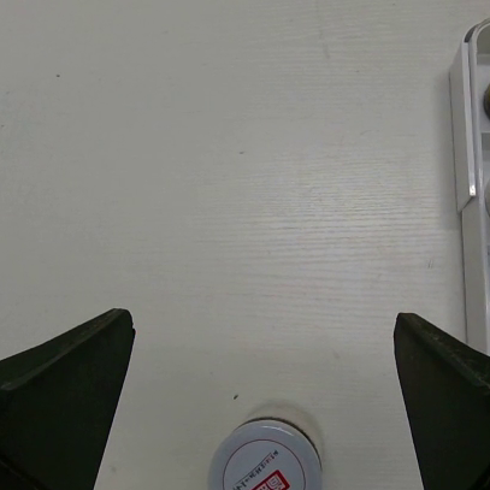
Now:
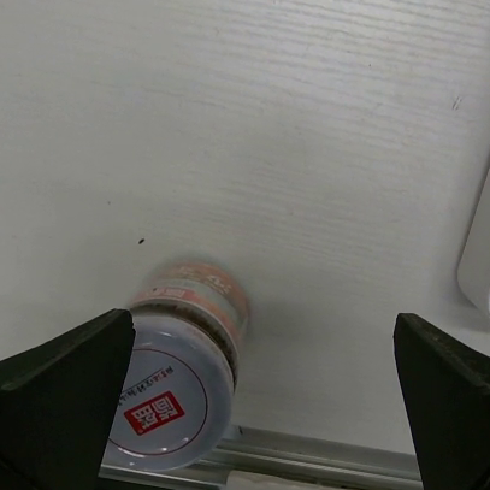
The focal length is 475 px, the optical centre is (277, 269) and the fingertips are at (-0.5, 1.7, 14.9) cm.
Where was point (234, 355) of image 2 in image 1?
[317, 449]
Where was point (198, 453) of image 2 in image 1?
out of view
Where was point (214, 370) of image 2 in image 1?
[306, 450]
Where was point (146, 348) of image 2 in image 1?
[257, 439]
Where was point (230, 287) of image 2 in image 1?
[305, 416]
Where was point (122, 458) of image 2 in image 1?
out of view
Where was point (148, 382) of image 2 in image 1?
[262, 465]
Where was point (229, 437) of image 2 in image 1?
out of view
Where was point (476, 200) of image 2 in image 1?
[465, 322]
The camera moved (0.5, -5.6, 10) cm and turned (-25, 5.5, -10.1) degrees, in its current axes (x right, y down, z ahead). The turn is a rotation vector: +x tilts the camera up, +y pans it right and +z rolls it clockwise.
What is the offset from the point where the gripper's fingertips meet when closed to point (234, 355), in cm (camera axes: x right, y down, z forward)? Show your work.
Same point in image 1: (317, 449)
Lens distortion: small
Corrected for the turn = (317, 449) rotated by (25, -5.5, 10.1) degrees = (257, 234)
Disparity in y = 234 - 355 = -121 px
Pixels from centre = 234 - 269 = -35 px
Depth = (focal length * move down - pixels from centre * move ahead) / disparity = (475 * (-5.6) - (-35) * 10) / (-121) = (-2660 - (-350)) / (-121) = -2310 / (-121) = 19.1 cm
Right of the camera = (x - centre x) * depth / focal length = (234 - 277) * 19.1 / 475 = -1.7 cm
Down from the camera = (y - centre y) * depth / focal length = (355 - 269) * 19.1 / 475 = 3.5 cm
Offset = (right, down, depth) - fingertips = (-1.7, 3.5, 19.1) - (-0.5, 1.7, 14.9) = (-1.2, 1.8, 4.2) cm
Between the fingers? no
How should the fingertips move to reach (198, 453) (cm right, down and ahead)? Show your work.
Same point in image 1: out of view, so can't triangulate
Estimated depth ≈ 17.8 cm
Right of the camera = (x - centre x) * depth / focal length = (198 - 277) * 17.8 / 475 = -3.0 cm
Down from the camera = (y - centre y) * depth / focal length = (453 - 269) * 17.8 / 475 = 6.9 cm
Offset = (right, down, depth) - fingertips = (-3.0, 6.9, 17.8) - (-0.5, 1.7, 14.9) = (-2.5, 5.2, 2.9) cm
Between the fingers? no
